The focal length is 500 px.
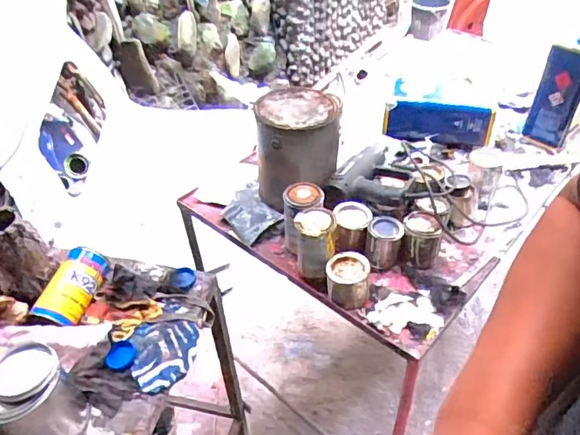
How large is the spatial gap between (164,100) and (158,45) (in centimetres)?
28.0

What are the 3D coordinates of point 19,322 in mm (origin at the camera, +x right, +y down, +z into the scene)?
(-420, 163, 780)

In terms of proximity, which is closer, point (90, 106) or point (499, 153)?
point (499, 153)

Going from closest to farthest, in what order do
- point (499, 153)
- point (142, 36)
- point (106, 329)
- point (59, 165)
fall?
point (106, 329)
point (499, 153)
point (59, 165)
point (142, 36)

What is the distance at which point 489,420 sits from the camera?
30.5 centimetres

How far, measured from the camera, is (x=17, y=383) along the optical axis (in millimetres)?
620

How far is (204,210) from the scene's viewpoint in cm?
107.0

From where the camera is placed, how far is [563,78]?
42.59 inches

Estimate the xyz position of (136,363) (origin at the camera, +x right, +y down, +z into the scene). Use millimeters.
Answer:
(-237, 226, 774)

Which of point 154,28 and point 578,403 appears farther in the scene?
point 154,28

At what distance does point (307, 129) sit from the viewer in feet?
3.076

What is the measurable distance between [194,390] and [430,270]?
3.066 feet

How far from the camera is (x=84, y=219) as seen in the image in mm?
1505

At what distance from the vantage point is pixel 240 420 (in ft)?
4.198

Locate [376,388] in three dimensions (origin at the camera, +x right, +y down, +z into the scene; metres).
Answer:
(0.261, 0.517, 1.494)

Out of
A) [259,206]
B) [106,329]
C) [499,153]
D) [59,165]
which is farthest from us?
[59,165]

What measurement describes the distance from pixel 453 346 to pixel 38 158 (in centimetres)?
139.1

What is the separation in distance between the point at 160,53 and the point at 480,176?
2.017 m

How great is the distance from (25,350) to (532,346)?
60.5cm

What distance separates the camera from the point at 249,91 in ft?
9.195

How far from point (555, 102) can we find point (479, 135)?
183 mm

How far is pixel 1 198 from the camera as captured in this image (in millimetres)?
1393

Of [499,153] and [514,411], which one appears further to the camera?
[499,153]
